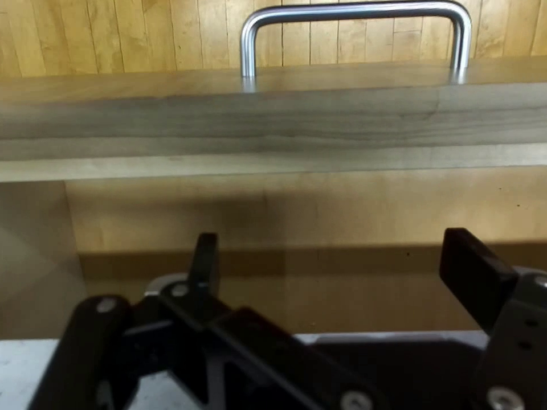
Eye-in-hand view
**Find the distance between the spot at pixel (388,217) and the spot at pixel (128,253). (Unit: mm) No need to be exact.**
about 171mm

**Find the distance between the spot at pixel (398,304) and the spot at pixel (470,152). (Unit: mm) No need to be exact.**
about 169mm

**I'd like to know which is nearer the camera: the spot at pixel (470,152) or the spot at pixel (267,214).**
the spot at pixel (470,152)

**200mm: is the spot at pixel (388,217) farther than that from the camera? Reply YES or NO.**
YES

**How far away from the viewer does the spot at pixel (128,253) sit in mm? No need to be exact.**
about 273mm

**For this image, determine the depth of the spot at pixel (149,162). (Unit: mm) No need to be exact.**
about 143mm

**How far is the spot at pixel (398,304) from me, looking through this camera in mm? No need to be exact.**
about 289mm

